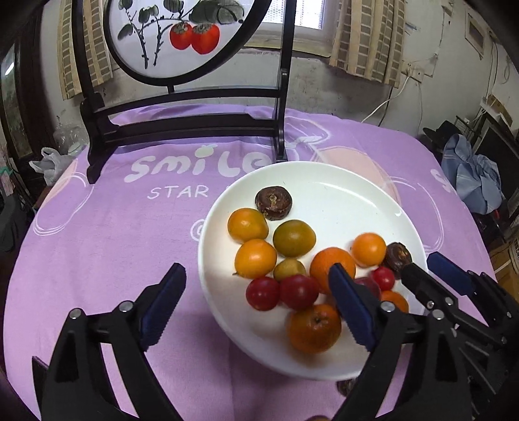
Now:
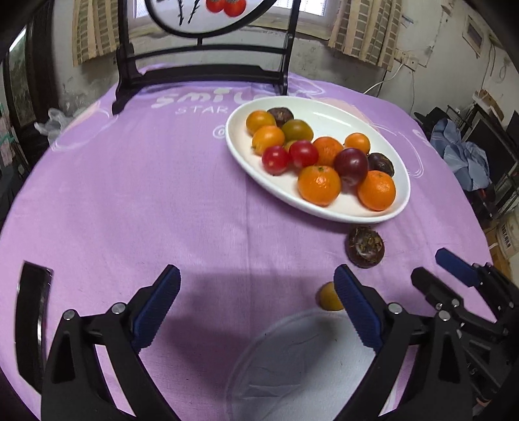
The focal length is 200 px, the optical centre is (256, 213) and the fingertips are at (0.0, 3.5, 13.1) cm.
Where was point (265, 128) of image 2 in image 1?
[250, 244]
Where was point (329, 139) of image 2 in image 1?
[334, 251]
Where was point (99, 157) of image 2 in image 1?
[74, 259]
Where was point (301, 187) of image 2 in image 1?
[294, 339]
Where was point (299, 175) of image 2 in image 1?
[293, 319]
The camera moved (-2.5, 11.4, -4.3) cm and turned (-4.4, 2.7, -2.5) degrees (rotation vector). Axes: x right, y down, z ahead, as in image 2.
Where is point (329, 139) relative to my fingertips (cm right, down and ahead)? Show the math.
In image 1: (334, 251)
Lens distortion: too large to triangulate
Depth by eye ≈ 21.1 cm
Right of the camera ≈ 8.5 cm
Down from the camera ≈ -8.6 cm
Offset = (right, down, depth) - fingertips = (8.5, -8.6, 21.1) - (0.0, 3.5, 13.1) = (8.5, -12.1, 8.0) cm
Is that point where the fingertips would close? no
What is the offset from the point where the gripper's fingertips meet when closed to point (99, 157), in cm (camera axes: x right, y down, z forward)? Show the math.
In image 1: (74, 259)
Lens distortion: too large to triangulate
Depth by eye ≈ 21.0 cm
Right of the camera ≈ -22.4 cm
Down from the camera ≈ -7.8 cm
Offset = (right, down, depth) - fingertips = (-22.4, -7.8, 21.0) - (0.0, 3.5, 13.1) = (-22.4, -11.3, 7.9) cm
Is that point where the fingertips would close? no
